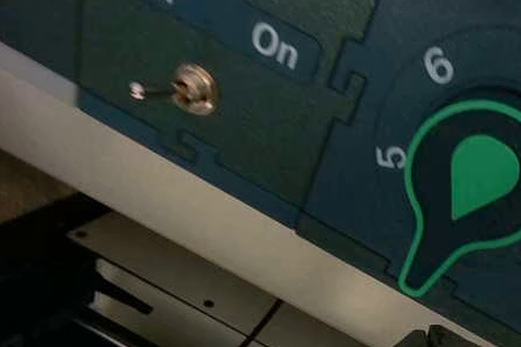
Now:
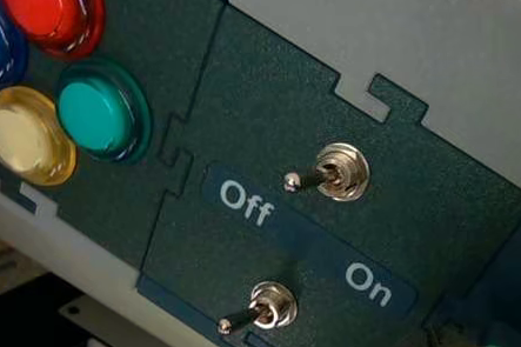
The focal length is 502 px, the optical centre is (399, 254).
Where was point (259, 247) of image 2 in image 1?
[173, 29]
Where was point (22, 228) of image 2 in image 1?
[8, 126]
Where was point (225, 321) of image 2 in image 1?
[137, 86]
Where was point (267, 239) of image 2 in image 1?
[179, 18]
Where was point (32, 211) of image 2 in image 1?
out of view
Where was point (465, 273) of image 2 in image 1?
[359, 11]
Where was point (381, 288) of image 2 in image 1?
[287, 48]
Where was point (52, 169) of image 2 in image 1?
out of view
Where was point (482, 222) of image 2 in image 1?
out of view
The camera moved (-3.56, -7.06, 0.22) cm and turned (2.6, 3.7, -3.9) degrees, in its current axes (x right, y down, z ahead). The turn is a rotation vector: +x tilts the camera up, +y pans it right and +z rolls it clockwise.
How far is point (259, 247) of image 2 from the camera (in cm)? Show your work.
Same point in image 1: (173, 29)
Lens distortion: small
With the camera's turn undone = (173, 29) rotated by (-2.6, -3.7, 3.9) degrees = (153, 33)
Shift in y = 33 - 247 = -214 px
Pixels from centre = 33 - 254 = -221 px
Depth = (focal length * move down - pixels from centre * move ahead) / shift = (502 * (-7.06) - (-221) * 0.22) / (-214) = (-3544.12 - (-48.62)) / (-214) = -3495.5 / (-214) = 16.3 cm
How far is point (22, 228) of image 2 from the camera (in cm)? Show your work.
Same point in image 1: (8, 126)
Lens distortion: too large to triangulate
Depth by eye ~ 30.7 cm
